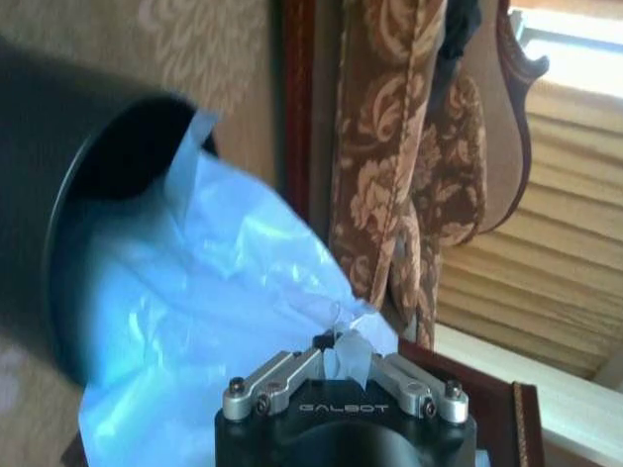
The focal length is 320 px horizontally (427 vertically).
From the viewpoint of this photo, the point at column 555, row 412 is 2.41 m away.
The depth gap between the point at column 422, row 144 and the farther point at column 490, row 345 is 1.38 m.
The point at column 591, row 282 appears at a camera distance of 2.54 m.
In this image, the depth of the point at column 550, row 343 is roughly 2.98 m.
